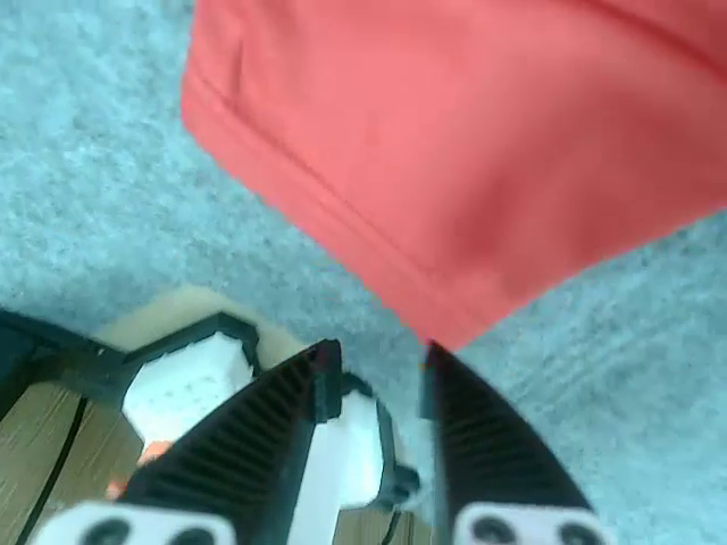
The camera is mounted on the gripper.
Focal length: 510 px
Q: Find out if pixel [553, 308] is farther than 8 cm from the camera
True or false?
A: true
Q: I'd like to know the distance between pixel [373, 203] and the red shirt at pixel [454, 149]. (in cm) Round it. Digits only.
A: 3
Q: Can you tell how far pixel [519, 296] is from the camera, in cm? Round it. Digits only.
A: 15
